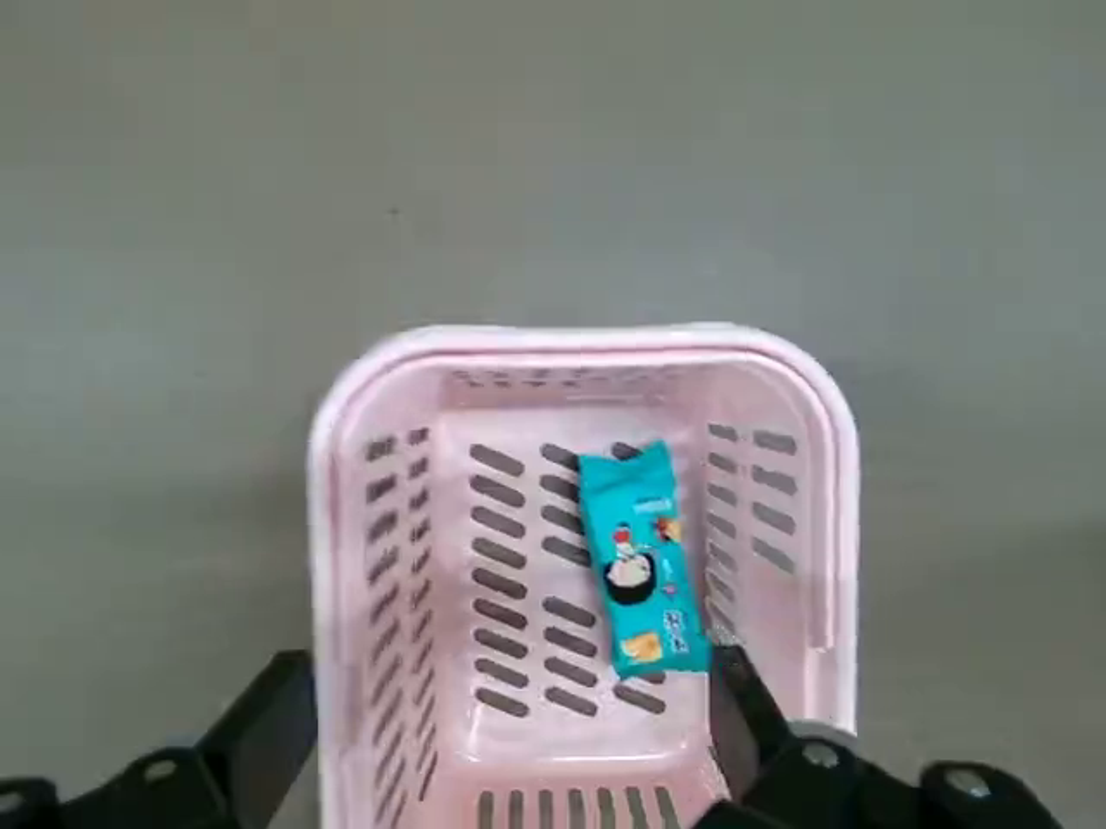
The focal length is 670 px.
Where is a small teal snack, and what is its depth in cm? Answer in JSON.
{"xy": [628, 496], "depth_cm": 36.6}
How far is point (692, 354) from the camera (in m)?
0.240
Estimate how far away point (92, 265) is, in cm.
38.1
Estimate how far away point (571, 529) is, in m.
0.397
